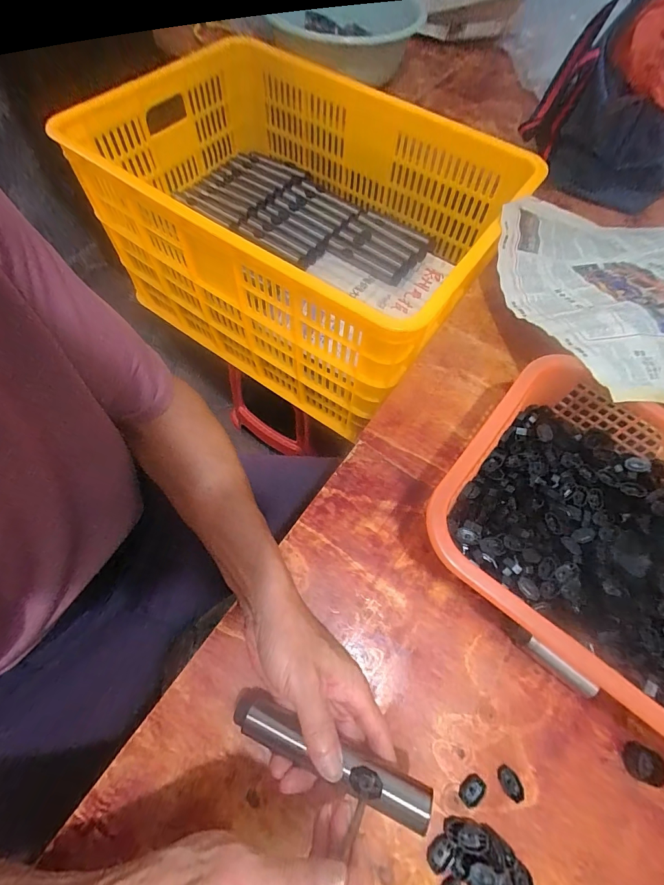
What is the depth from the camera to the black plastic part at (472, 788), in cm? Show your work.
Opposite edges: (483, 780), (462, 802)
Real span across the view ≈ 2.5 cm
Apparent span = sqrt((483 - 462)^2 + (802 - 780)^2) = 30 px
Focal length ≈ 380 px
Distance from the camera = focal length * real span / apparent span = 380 * 2.5 / 30 = 31.7 cm
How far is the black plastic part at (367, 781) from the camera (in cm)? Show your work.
Opposite edges: (365, 766), (365, 801)
Real span across the view ≈ 2.5 cm
Apparent span = 801 - 766 = 35 px
Distance from the camera = focal length * real span / apparent span = 380 * 2.5 / 35 = 27.1 cm
